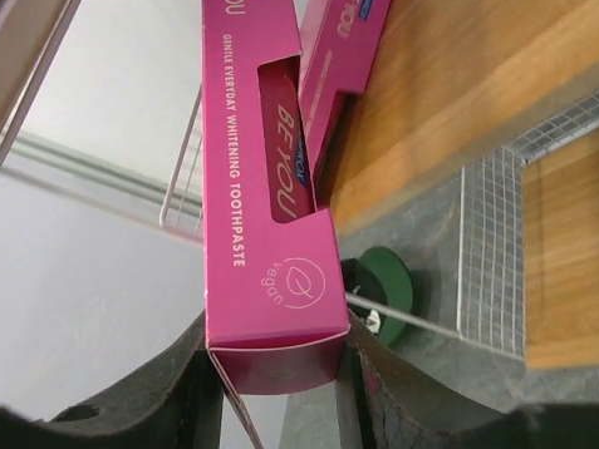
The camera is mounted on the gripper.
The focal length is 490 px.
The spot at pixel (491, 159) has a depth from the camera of 0.508 m.
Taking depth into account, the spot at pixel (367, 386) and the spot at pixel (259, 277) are 0.038 m apart.
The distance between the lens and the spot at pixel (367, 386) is 0.089 m.
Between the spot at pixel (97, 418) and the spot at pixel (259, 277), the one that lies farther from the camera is the spot at pixel (259, 277).
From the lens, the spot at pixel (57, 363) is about 0.699 m away.
